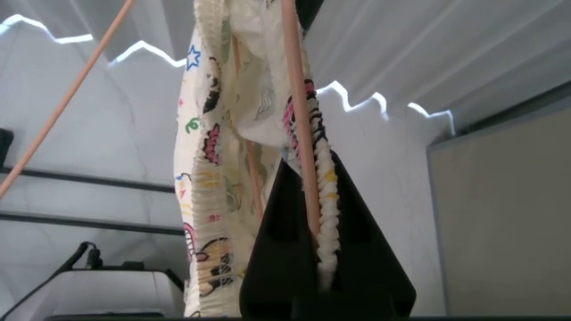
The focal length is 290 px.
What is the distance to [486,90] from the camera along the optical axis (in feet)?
4.025

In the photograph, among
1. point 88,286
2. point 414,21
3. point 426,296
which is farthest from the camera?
point 426,296

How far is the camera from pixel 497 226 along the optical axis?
1.039 meters

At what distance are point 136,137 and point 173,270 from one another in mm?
488

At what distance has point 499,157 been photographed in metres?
1.066

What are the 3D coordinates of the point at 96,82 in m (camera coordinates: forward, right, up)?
(1.048, -0.685, 0.283)

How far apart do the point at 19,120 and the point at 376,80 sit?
1.307 meters

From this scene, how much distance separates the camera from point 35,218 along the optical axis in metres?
0.901

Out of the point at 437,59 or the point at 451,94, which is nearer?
the point at 437,59

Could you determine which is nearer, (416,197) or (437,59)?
(437,59)

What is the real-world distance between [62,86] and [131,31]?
0.313 m

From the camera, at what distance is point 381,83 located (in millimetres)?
1220

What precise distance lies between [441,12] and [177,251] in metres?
1.130

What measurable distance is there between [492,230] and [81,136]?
1.516 meters

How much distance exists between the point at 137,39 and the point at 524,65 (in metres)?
1.439

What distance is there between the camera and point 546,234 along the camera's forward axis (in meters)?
0.906

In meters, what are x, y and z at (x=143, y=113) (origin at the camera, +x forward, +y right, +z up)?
(1.067, -0.522, 0.171)

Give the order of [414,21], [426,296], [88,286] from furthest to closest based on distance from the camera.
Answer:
[426,296]
[414,21]
[88,286]

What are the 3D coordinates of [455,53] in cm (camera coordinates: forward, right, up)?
(101.5, 61.0, 37.9)

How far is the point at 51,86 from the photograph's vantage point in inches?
39.56

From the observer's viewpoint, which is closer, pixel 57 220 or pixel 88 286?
pixel 88 286

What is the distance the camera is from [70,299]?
674mm

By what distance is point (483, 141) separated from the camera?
1.132 meters
